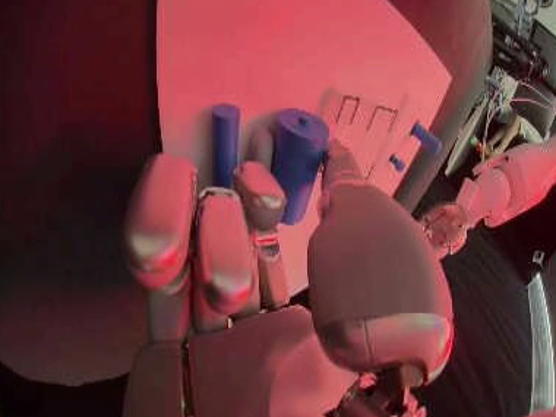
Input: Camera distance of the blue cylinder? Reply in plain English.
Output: The blue cylinder appears at a camera distance of 11.1 centimetres.
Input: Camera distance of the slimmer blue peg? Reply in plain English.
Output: The slimmer blue peg appears at a camera distance of 9.4 centimetres.
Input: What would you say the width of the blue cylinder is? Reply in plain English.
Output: Measured across, the blue cylinder comes to 2.7 centimetres.
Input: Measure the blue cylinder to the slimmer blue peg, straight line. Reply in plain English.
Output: The distance from the blue cylinder to the slimmer blue peg is 3.9 centimetres.
